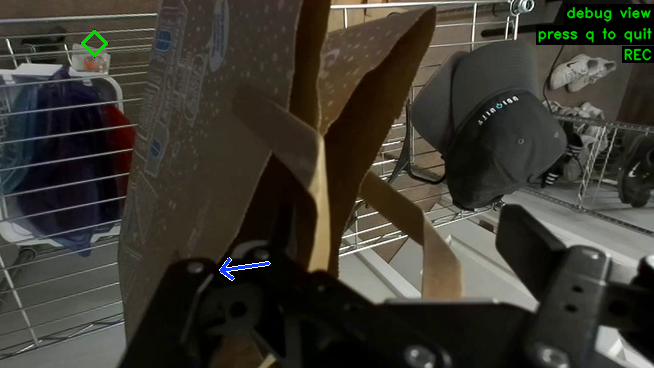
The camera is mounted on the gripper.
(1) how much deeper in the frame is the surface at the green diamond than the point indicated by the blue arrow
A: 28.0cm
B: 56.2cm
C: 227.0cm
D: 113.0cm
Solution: D
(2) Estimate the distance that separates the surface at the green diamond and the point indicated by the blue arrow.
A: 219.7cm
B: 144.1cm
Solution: B
